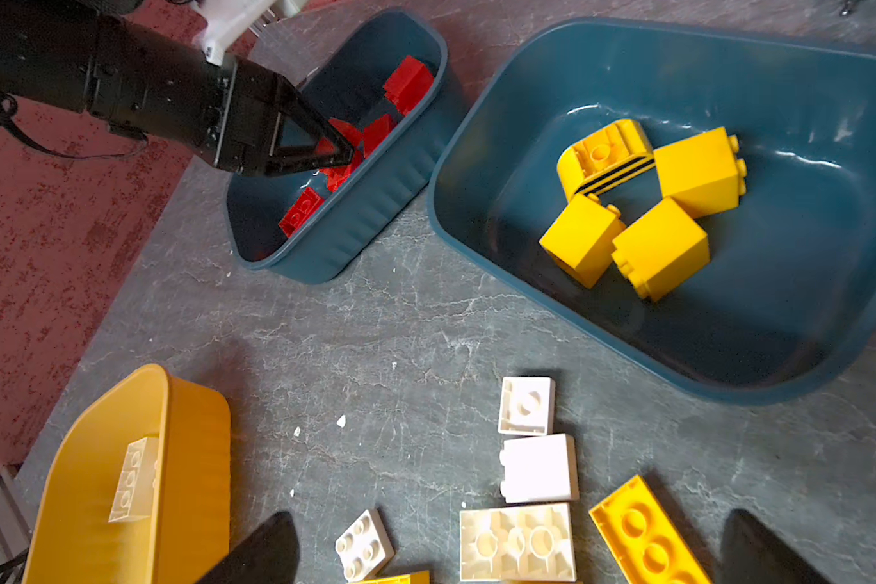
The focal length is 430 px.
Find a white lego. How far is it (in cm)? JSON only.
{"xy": [515, 540], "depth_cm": 22.6}
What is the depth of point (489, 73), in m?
0.41
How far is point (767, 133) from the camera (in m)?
0.25
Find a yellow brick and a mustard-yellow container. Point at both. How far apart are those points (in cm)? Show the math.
Yellow brick: pixel (702, 172), depth ≈ 23.6 cm
Mustard-yellow container: pixel (105, 572), depth ≈ 37.7 cm
Difference across the image ≈ 54.2 cm
Depth difference = 37.7 - 23.6 = 14.1 cm
Distance = √(difference across the image² + depth difference²) = √(54.2² + 14.1²) = 56.0 cm
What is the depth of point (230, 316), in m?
0.46
